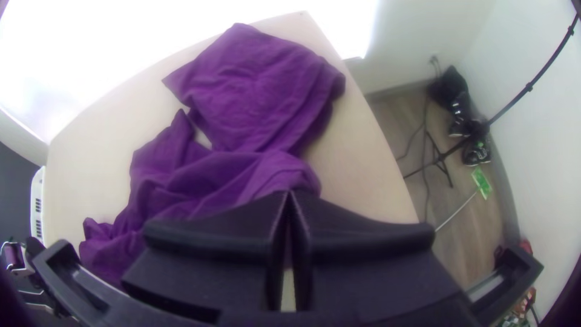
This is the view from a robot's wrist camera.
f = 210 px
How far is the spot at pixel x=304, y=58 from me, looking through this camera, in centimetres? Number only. 31.7
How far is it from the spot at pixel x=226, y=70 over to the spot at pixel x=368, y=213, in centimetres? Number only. 33.4
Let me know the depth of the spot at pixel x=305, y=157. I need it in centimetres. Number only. 31.4
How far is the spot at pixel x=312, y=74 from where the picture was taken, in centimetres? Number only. 30.4
